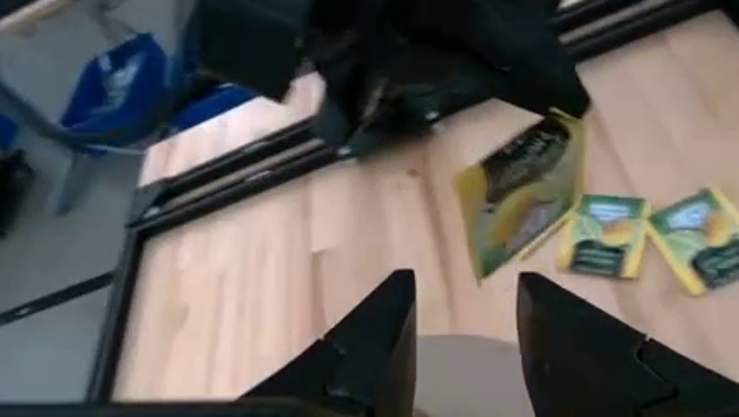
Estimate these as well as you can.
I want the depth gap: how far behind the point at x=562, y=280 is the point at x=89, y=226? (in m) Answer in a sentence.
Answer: Measured from the camera, the point at x=89, y=226 sits behind the point at x=562, y=280 by 2.08m.
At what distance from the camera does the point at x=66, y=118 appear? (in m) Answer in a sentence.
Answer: From the viewpoint of this photo, the point at x=66, y=118 is 2.74m away.
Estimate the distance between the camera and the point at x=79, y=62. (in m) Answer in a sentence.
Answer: Measured from the camera, the point at x=79, y=62 is 3.25m away.
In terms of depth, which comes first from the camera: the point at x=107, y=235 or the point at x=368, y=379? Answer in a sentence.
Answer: Between the point at x=107, y=235 and the point at x=368, y=379, the one closer to the camera is the point at x=368, y=379.
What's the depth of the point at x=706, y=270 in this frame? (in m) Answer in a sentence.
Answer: From the lens, the point at x=706, y=270 is about 0.39m away.
